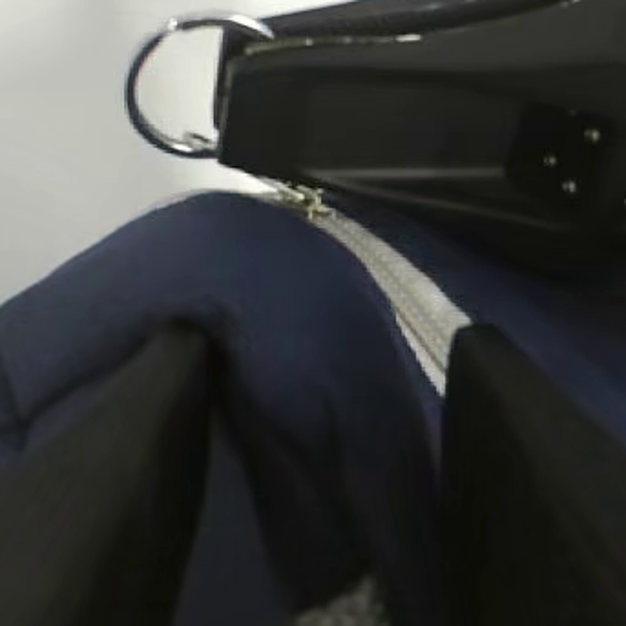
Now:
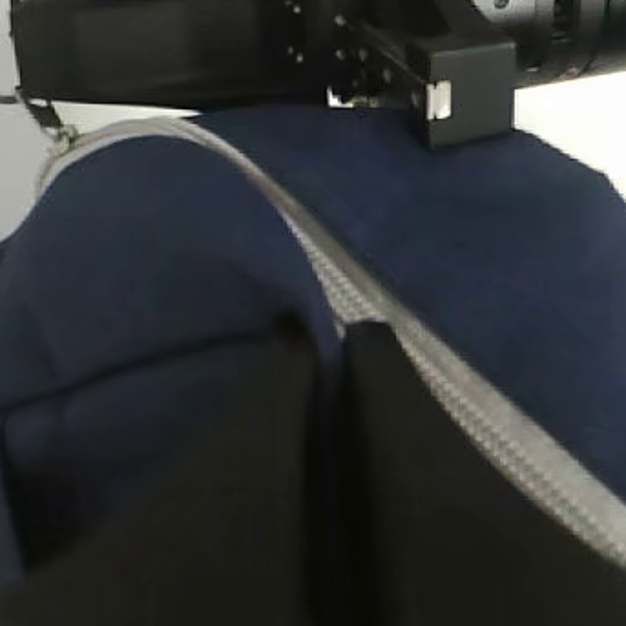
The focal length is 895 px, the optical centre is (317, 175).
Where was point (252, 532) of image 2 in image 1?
on the gripper
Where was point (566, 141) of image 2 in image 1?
out of view
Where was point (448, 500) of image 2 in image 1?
on the gripper
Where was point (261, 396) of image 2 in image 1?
on the gripper
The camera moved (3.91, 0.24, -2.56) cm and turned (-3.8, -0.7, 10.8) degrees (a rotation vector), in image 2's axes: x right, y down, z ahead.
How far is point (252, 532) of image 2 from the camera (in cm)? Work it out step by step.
Same point in image 1: it moves with the camera, so can't triangulate
Depth ≈ 7.0 cm
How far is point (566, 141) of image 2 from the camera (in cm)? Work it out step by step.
Same point in image 1: out of view, so can't triangulate
Depth ≈ 47.4 cm
